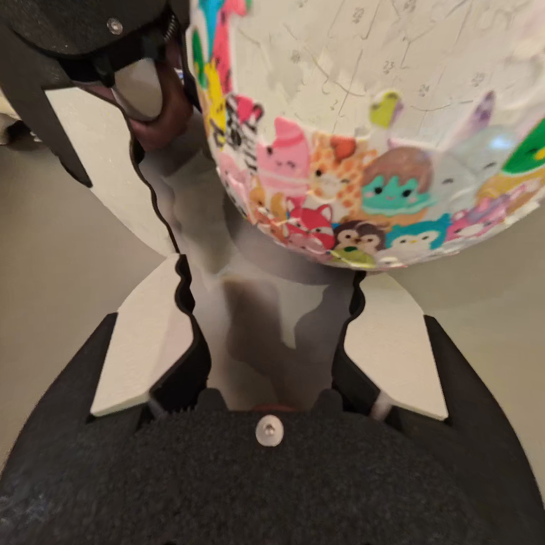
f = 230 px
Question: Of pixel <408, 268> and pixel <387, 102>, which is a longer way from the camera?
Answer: pixel <408, 268>

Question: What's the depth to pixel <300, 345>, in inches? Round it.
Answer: 5 in

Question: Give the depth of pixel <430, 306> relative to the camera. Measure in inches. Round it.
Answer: 5 in

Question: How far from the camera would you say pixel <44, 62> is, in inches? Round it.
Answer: 4 in

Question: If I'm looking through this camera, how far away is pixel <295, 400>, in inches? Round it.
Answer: 5 in

